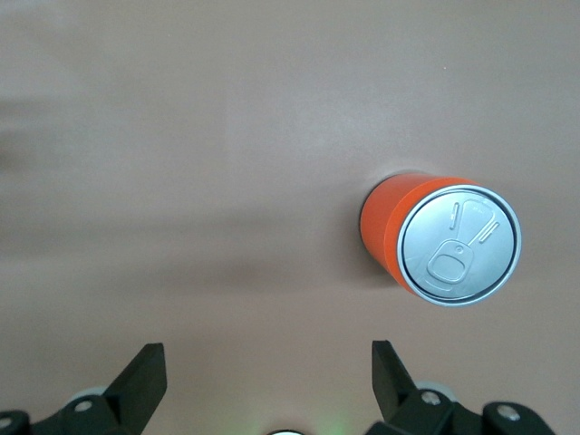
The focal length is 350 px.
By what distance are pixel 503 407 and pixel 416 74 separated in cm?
62.3

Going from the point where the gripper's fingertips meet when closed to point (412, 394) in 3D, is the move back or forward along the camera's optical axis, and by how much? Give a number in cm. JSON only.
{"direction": "back", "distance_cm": 5.8}

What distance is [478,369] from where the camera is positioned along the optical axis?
2.323ft

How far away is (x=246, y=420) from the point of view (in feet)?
2.388

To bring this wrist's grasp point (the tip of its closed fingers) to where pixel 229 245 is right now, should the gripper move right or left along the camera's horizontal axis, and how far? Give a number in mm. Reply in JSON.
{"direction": "left", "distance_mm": 107}

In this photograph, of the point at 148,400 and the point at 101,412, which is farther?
the point at 148,400

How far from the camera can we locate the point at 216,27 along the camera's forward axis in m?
0.599

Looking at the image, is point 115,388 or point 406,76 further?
point 406,76

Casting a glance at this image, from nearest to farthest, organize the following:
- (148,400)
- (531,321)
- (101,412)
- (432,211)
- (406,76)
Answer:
(101,412) < (148,400) < (432,211) < (406,76) < (531,321)

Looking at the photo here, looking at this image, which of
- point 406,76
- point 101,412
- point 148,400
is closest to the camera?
point 101,412

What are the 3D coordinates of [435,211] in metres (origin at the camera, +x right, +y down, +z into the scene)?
(0.185, -0.010, 0.453)

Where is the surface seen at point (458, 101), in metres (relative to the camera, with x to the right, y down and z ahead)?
(0.296, -0.210, 0.621)

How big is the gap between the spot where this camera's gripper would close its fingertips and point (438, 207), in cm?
35.8

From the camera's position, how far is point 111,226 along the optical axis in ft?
2.157

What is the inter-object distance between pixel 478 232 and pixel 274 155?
356 millimetres

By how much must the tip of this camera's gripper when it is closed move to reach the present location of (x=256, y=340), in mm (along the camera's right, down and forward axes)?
(-60, 182, 533)

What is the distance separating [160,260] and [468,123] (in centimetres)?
62.4

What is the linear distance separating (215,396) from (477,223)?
59.9cm

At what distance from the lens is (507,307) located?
68.5 centimetres

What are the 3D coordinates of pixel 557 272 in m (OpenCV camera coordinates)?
(0.515, 0.104, 0.673)

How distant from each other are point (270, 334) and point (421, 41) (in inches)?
23.97

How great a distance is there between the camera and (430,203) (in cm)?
45.1

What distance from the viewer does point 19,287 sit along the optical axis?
0.677m

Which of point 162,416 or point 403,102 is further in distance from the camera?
point 162,416

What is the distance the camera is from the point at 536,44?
0.605m

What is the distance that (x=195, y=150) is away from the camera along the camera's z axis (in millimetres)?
635

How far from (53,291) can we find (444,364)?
79.2 centimetres
